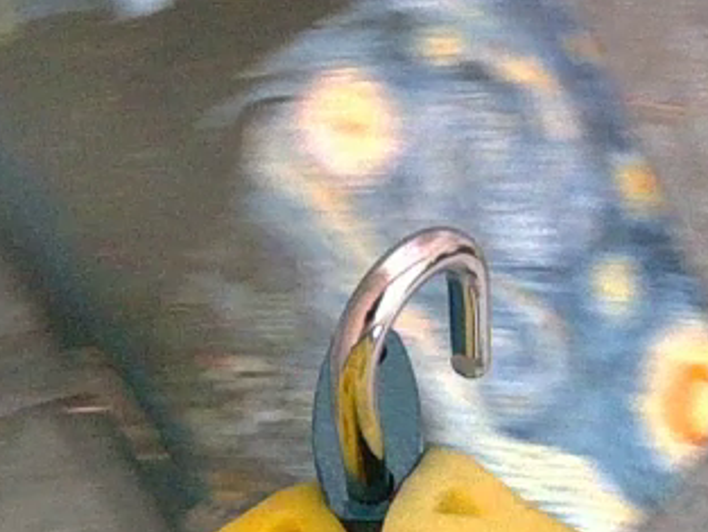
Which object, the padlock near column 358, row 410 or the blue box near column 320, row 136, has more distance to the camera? The blue box
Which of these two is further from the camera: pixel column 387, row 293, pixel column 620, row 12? Pixel column 620, row 12
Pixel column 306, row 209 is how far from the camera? 16.9 cm
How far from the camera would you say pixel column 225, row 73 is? 16.2 cm
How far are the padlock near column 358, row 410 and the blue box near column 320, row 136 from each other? 9.1 cm
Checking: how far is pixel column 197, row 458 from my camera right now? 15.9 cm
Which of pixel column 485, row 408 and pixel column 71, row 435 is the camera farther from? Pixel column 71, row 435
